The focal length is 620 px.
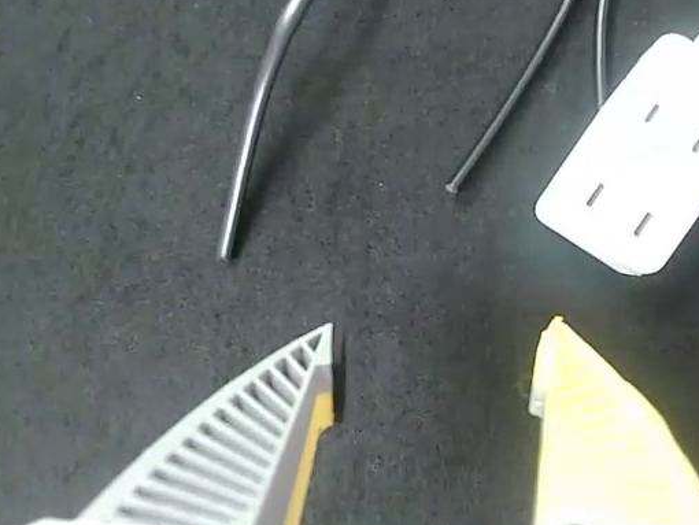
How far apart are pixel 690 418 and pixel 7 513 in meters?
0.18

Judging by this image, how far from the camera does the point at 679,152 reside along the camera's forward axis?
0.13 metres

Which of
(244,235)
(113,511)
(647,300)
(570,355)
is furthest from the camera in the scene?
(244,235)

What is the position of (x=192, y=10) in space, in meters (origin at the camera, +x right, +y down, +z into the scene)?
(-0.046, -0.075, 0.185)

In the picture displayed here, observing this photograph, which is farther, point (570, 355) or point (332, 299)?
point (332, 299)

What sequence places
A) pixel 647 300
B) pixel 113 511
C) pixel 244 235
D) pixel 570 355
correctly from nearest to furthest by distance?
pixel 113 511
pixel 570 355
pixel 647 300
pixel 244 235

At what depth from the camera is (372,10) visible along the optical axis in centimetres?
17.4

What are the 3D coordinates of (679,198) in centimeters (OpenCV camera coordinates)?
(7.1, -1.4, 13.3)

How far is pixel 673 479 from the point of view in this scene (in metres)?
0.09

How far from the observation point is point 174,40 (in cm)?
18.5

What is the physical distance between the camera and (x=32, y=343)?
0.601 ft

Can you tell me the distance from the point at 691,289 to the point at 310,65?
11.6 cm

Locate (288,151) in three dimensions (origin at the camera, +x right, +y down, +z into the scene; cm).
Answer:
(-1.7, -3.1, 17.4)

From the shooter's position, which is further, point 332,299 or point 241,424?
point 332,299

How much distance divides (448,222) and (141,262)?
8.7 centimetres

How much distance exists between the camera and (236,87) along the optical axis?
179 millimetres

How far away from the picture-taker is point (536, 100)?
163 millimetres

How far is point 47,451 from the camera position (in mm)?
178

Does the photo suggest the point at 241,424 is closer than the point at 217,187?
Yes

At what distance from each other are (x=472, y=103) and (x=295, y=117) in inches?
1.93

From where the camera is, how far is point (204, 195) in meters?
0.18

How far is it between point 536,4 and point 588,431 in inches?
4.66

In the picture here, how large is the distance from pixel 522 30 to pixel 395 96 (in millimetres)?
38
